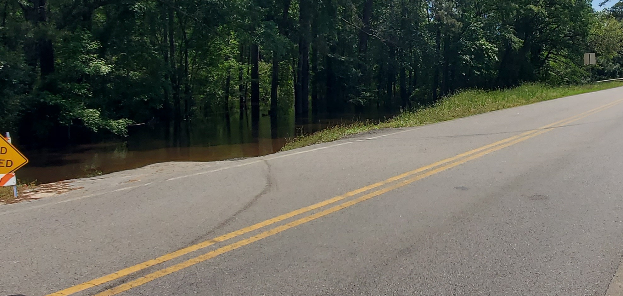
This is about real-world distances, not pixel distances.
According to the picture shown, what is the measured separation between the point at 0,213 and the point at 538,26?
132 feet

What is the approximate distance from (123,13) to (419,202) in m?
19.8

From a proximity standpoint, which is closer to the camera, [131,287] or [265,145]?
[131,287]

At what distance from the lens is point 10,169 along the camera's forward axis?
28.7ft

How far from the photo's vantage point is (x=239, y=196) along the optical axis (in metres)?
7.61

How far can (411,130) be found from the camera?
50.0ft

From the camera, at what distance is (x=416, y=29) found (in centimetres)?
3033

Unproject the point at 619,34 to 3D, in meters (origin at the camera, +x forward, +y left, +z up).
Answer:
(46.08, -28.73, 10.47)

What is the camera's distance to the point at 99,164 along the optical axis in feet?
59.6

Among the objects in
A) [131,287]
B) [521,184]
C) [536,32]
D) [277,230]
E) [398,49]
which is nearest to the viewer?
[131,287]

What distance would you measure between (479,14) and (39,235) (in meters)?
35.7

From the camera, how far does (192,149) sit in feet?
71.9

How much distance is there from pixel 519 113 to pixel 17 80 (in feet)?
55.2

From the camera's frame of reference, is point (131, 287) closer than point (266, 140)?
Yes

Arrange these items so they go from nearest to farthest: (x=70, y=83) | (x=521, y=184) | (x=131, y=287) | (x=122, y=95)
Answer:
(x=131, y=287) → (x=521, y=184) → (x=70, y=83) → (x=122, y=95)

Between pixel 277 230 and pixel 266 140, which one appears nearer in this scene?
pixel 277 230

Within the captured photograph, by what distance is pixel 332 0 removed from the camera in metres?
27.9

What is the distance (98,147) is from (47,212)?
1638 centimetres

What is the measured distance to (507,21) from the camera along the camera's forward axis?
3810 cm

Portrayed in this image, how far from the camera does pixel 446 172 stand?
8.85 m

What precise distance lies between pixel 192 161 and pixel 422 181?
5498mm

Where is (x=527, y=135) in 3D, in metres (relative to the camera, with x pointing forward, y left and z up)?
(13.02, -5.48, 0.32)

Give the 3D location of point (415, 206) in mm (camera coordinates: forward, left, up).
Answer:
(6883, -1370, -719)
